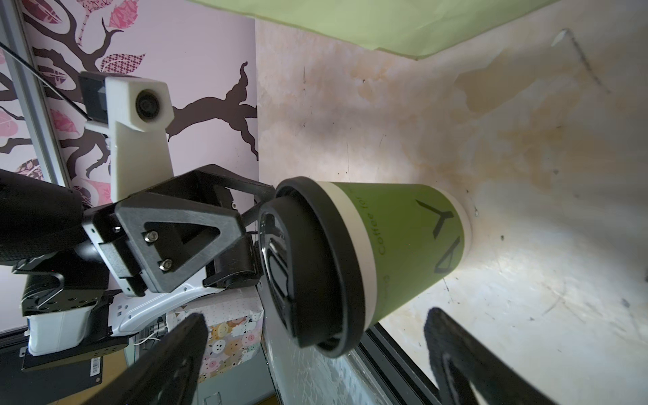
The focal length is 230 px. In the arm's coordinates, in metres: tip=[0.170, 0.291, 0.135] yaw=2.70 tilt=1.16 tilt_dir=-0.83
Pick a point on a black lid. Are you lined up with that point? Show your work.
Black lid: pixel (311, 269)
Going straight down, the gripper lands at: (312, 321)
Error right in the picture ≈ 0.000 m
Error up in the picture ≈ 0.021 m
Picture right, in the arm's axes = (cos(yaw), sin(yaw)) = (cos(2.70), sin(2.70)) = (-0.904, 0.427)
Picture up, in the arm's axes = (-sin(yaw), cos(yaw)) = (-0.427, -0.904)
Move = error right · picture right + error up · picture up = 0.000 · (-0.904, 0.427) + 0.021 · (-0.427, -0.904) = (-0.009, -0.019) m
New position = tip + move = (0.170, 0.291) + (-0.009, -0.019) = (0.161, 0.272) m
Distance to move = √((-0.009)² + (-0.019)²) = 0.021 m
Lined up (within 0.02 m)? 0.021 ≥ 0.02, so no
